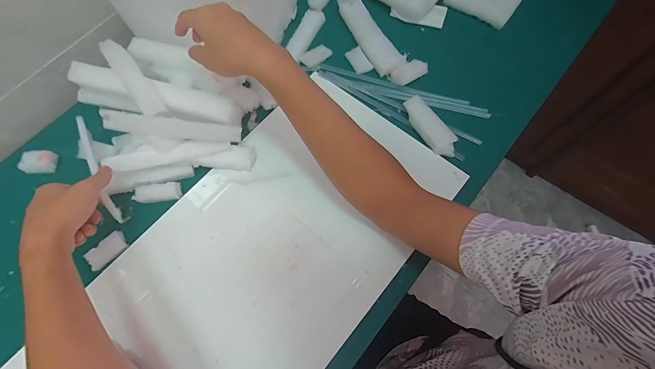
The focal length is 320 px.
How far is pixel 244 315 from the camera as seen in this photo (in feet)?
1.353

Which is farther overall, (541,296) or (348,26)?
(348,26)

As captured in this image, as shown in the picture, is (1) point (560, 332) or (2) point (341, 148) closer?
(1) point (560, 332)

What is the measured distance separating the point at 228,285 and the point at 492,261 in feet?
1.032

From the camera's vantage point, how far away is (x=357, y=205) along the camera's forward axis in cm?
40.1

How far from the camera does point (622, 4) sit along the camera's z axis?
0.703 meters

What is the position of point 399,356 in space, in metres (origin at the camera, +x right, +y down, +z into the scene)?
(0.111, 0.264, 0.499)

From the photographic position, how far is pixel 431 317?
0.581m

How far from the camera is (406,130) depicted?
505mm

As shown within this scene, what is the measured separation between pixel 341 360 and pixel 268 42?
1.257 feet

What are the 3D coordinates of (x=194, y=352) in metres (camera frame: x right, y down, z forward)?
(-0.164, 0.206, 0.399)

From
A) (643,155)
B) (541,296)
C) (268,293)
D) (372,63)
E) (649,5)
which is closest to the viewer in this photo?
(541,296)

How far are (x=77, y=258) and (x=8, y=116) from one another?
299 mm

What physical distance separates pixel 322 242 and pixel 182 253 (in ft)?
0.633

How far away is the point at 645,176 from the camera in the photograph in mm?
944

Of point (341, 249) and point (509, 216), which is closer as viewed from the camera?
point (341, 249)

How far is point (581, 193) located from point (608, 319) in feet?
3.946

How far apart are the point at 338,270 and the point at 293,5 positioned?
1.574 feet

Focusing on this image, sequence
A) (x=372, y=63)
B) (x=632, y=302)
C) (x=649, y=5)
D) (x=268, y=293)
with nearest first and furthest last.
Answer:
(x=632, y=302)
(x=268, y=293)
(x=372, y=63)
(x=649, y=5)

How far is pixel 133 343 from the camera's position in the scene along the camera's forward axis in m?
0.403

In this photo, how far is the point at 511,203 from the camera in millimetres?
1241

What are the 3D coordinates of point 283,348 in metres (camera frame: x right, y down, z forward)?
(-0.054, 0.201, 0.399)

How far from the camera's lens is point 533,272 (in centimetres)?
27.0
